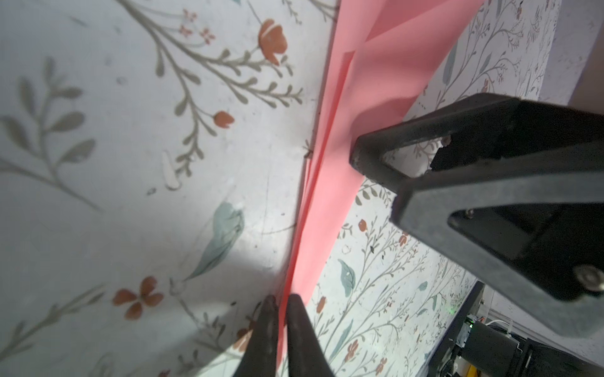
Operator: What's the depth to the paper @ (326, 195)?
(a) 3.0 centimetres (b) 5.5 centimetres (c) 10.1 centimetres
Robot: (c) 10.1 centimetres
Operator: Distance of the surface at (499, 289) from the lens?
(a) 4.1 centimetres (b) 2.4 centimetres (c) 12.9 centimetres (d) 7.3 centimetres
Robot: (d) 7.3 centimetres
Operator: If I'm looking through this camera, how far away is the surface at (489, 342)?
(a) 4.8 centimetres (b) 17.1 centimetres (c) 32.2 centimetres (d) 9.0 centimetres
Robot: (c) 32.2 centimetres
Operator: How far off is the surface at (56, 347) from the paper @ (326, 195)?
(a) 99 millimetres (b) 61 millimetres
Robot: (a) 99 millimetres
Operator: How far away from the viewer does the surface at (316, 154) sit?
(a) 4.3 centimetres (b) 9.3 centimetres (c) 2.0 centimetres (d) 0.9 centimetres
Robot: (b) 9.3 centimetres
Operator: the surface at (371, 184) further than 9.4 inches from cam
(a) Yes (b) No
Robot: (b) No
